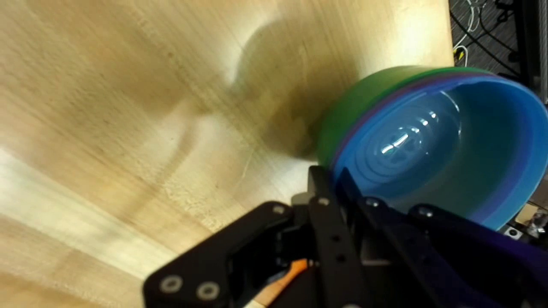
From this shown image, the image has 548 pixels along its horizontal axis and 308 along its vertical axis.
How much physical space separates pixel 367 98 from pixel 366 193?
8.7 cm

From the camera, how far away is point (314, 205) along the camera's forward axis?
0.125 meters

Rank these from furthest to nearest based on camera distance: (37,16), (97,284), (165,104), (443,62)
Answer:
(443,62), (97,284), (165,104), (37,16)

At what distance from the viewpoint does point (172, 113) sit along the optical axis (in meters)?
0.166

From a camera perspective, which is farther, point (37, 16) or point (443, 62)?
point (443, 62)

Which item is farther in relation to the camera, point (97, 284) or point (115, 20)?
point (97, 284)

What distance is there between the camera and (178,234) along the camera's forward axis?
0.674 feet

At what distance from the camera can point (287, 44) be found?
0.587ft

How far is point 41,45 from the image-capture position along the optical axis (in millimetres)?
127

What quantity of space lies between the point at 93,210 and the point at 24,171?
3.8 cm

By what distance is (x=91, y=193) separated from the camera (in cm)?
16.5

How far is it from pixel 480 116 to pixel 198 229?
0.188m

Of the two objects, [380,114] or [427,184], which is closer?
[380,114]

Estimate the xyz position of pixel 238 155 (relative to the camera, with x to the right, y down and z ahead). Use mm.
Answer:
(-23, 1, 199)

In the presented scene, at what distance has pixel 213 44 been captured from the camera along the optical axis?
0.523 ft

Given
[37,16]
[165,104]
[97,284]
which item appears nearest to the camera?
[37,16]

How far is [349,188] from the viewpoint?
14.3 cm

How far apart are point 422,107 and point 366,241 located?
11.0 cm

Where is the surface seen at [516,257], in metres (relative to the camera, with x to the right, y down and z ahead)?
(0.073, 0.031, 0.095)

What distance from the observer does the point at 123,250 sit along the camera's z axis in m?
0.191

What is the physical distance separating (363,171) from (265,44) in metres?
0.103

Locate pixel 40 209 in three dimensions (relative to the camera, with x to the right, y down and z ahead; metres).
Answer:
(-0.117, 0.028, 0.156)

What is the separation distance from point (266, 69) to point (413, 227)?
11.7 centimetres
